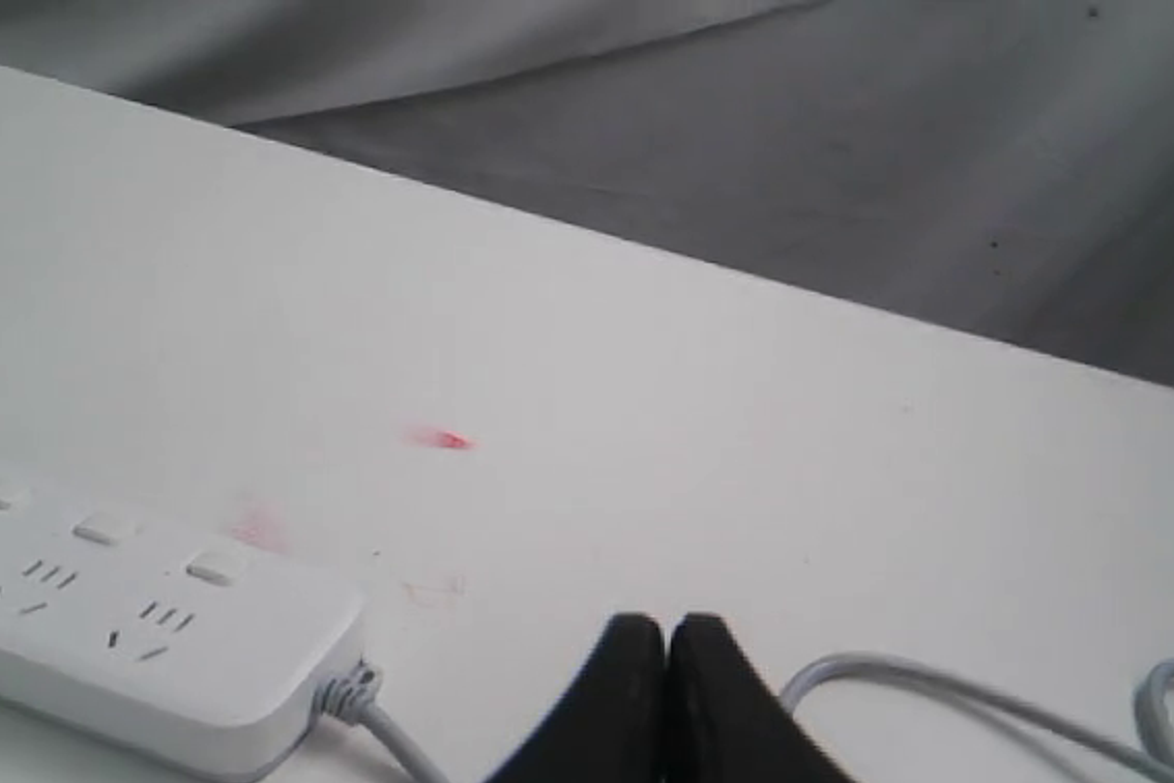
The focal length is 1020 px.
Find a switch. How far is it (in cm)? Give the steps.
Pixel: (108, 529)
Endpoints: (82, 522), (134, 535)
Apparent size = sqrt((134 - 82)^2 + (535 - 522)^2) = 54 px
True size ≈ 1.8 cm
Depth = focal length * true size / apparent size = 1020 * 1.8 / 54 = 34.0 cm
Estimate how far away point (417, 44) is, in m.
1.212
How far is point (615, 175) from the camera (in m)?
1.224
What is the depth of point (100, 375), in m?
0.473
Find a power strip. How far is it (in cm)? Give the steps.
Pixel: (183, 643)
Endpoints: (113, 739), (187, 528)
Apparent size = sqrt((187 - 113)^2 + (739 - 528)^2) = 224 px
True size ≈ 7.3 cm
Depth = focal length * true size / apparent size = 1020 * 7.3 / 224 = 33.2 cm
